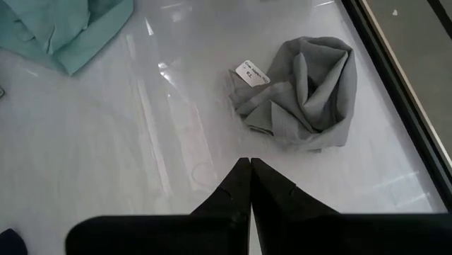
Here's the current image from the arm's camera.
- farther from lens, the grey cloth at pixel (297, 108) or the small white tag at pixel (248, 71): small white tag
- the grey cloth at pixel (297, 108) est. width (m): 0.162
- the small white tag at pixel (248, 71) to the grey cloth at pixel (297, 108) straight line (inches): 4.0
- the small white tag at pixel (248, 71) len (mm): 45
